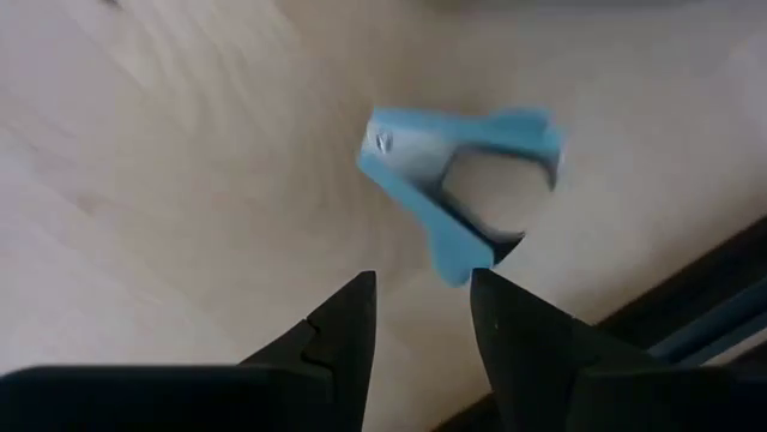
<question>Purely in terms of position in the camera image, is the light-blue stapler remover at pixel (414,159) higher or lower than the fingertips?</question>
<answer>Higher</answer>
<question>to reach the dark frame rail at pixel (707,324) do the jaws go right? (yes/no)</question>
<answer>Yes</answer>
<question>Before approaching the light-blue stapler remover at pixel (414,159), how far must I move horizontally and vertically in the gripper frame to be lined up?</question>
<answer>2 millimeters left; 32 millimeters up</answer>
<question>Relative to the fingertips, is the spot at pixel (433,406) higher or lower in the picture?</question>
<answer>Lower</answer>
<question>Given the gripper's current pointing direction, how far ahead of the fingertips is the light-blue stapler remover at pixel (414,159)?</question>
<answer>17 millimeters</answer>
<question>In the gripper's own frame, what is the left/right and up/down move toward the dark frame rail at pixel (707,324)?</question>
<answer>102 millimeters right; 26 millimeters down</answer>
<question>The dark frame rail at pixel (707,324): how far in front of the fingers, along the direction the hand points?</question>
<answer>17 millimeters</answer>
